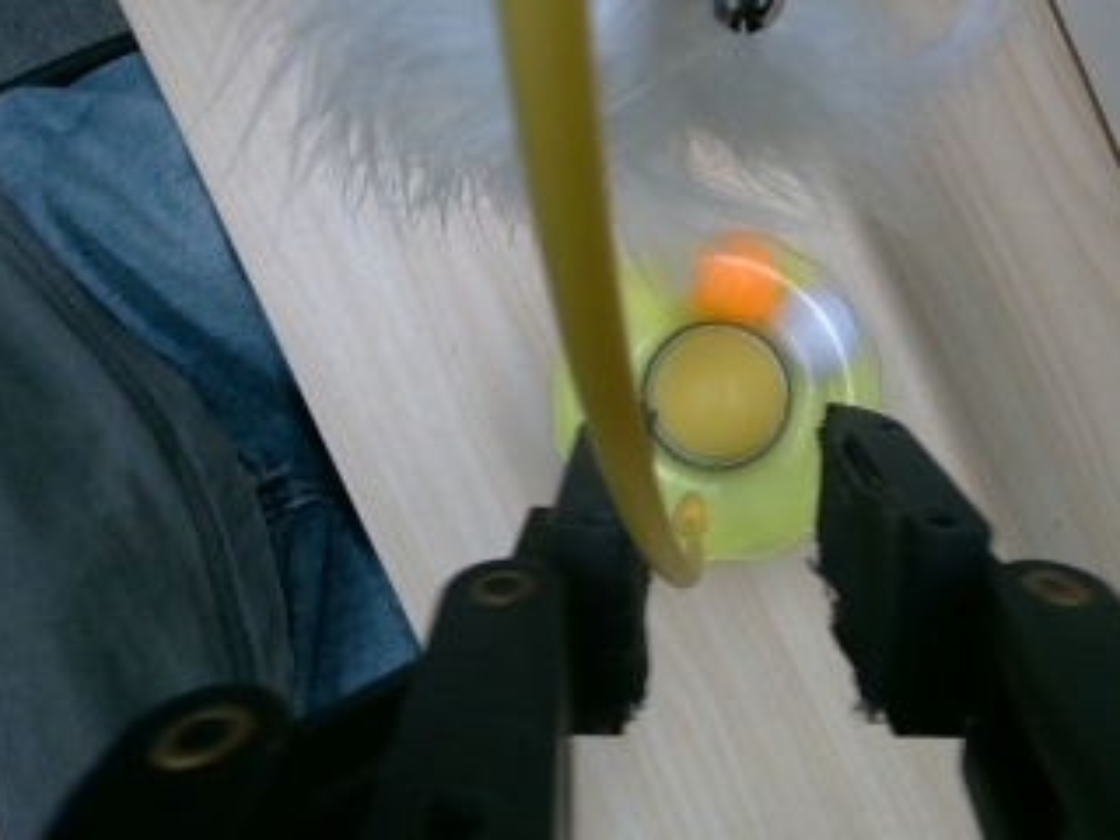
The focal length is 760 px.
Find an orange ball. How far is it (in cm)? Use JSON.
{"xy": [736, 285], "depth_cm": 19.0}
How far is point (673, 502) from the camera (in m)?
0.19
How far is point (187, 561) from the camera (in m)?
0.24
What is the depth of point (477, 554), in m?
0.24
